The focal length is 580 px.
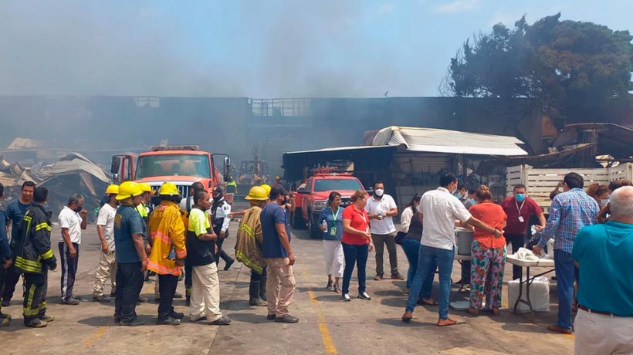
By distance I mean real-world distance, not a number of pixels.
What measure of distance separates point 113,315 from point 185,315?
0.97m

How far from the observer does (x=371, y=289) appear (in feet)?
33.1

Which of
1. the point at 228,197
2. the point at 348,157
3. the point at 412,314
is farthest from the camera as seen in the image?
the point at 348,157

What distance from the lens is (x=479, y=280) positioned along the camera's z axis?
26.6 feet

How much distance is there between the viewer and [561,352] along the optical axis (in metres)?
6.38

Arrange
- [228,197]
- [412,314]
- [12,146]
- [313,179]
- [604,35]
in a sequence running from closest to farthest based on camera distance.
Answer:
1. [412,314]
2. [228,197]
3. [313,179]
4. [604,35]
5. [12,146]

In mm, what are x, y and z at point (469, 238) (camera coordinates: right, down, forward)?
(2280, 913, 8695)

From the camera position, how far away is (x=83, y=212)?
9.37 metres

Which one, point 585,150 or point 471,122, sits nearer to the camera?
point 585,150

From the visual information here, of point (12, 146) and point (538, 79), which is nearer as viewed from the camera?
point (538, 79)

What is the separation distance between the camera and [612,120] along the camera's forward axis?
36.9 m

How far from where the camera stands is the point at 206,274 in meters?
7.42

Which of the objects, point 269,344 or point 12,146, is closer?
point 269,344

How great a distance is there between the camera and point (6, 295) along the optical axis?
25.1ft

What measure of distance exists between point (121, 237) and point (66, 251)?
6.06 ft

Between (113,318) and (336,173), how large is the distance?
605 inches

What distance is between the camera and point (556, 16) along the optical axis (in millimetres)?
37688

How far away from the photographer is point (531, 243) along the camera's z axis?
10.2 meters

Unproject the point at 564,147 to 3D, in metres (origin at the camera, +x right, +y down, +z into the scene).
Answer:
(10.68, -1.31, 25.14)

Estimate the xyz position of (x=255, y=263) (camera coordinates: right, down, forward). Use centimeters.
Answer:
(-83, 118, 802)

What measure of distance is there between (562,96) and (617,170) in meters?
21.7

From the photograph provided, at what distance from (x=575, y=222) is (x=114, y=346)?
558 cm

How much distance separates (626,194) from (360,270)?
546 centimetres
